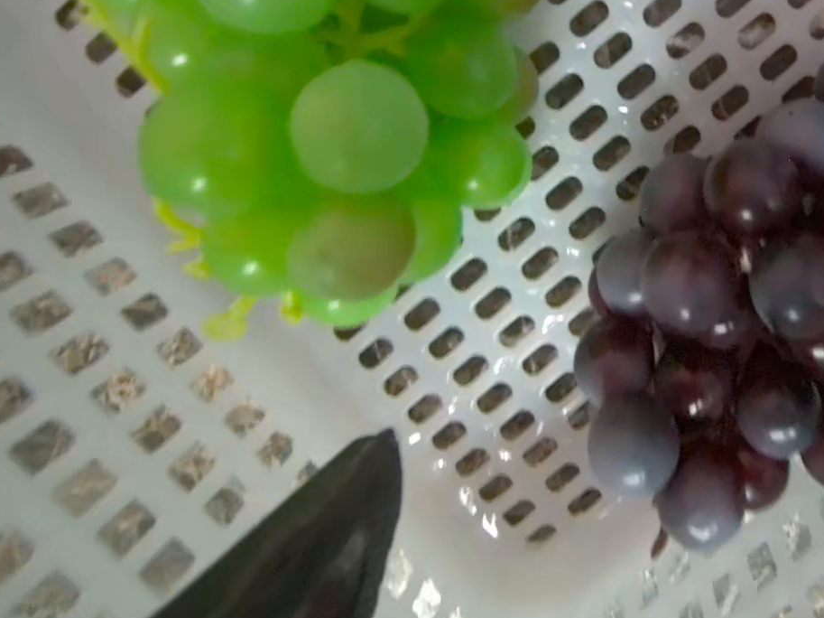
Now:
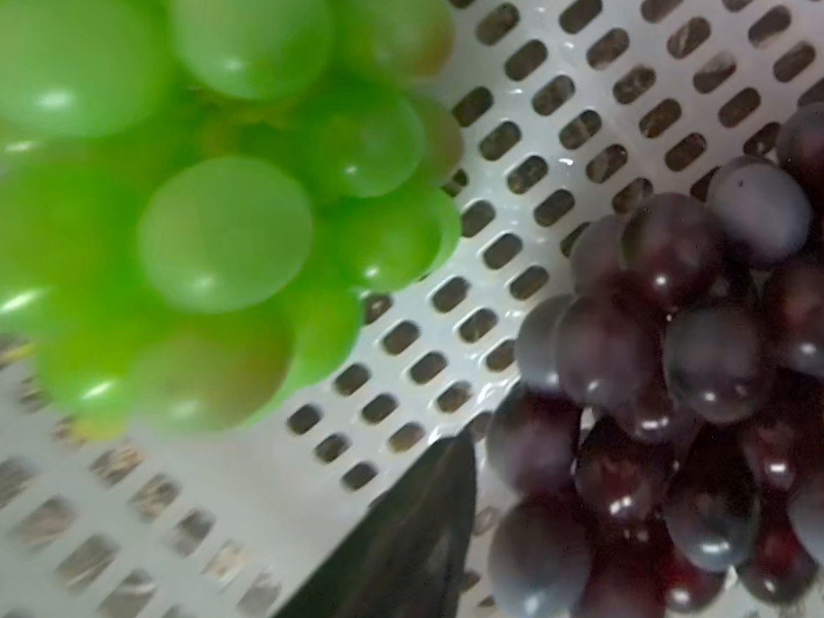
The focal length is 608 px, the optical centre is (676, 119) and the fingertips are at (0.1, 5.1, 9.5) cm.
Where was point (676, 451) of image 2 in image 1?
[740, 356]
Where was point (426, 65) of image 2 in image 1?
[522, 4]
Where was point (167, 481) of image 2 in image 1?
[252, 406]
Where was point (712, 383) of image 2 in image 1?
[775, 284]
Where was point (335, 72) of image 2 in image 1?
[451, 4]
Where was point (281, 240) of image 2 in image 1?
[405, 135]
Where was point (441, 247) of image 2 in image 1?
[521, 178]
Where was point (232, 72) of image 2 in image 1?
out of view
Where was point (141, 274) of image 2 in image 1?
[294, 159]
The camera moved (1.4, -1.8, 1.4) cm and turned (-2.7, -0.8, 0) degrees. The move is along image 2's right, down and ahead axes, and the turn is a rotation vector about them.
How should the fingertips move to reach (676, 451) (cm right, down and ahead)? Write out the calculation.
Same point in image 1: (740, 356)
Lens distortion: small
Without the rotation = (740, 356) rotated by (2.7, 0.8, 0) degrees = (747, 324)
Shift in y = 324 - 451 = -127 px
Pixels from centre = 324 - 119 = 205 px
Depth = (focal length * move down - pixels from centre * move ahead) / shift = (608 * (-1.8) - 205 * 1.4) / (-127) = (-1094.4 - 287) / (-127) = -1381.4 / (-127) = 10.9 cm
Right of the camera ~ 0.0 cm
Down from the camera ~ 5.5 cm
From the fingertips = (right, down, depth) - fingertips = (0.0, 5.5, 10.9) - (0.1, 5.1, 9.5) = (-0.1, 0.4, 1.4) cm
Between the fingers? maybe
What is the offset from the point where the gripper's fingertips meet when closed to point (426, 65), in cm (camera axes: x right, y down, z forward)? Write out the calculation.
Same point in image 1: (522, 4)
Lens distortion: small
Without the rotation = (522, 4) rotated by (2.7, 0.8, 0) degrees = (529, -26)
Shift in x = 529 - 426 = 103 px
Pixels from centre = 529 - 676 = -147 px
Depth = (focal length * move right - pixels from centre * move ahead) / shift = (608 * 1.4 - (-147) * 1.4) / 103 = (851.2 - (-205.8)) / 103 = 1057 / 103 = 10.3 cm
Right of the camera = (x - centre x) * depth / focal length = (426 - 676) * 10.3 / 608 = -4.2 cm
Down from the camera = (y - centre y) * depth / focal length = (65 - 119) * 10.3 / 608 = -0.9 cm
From the fingertips = (right, down, depth) - fingertips = (-4.2, -0.9, 10.3) - (0.1, 5.1, 9.5) = (-4.3, -6.0, 0.8) cm
Between the fingers? no
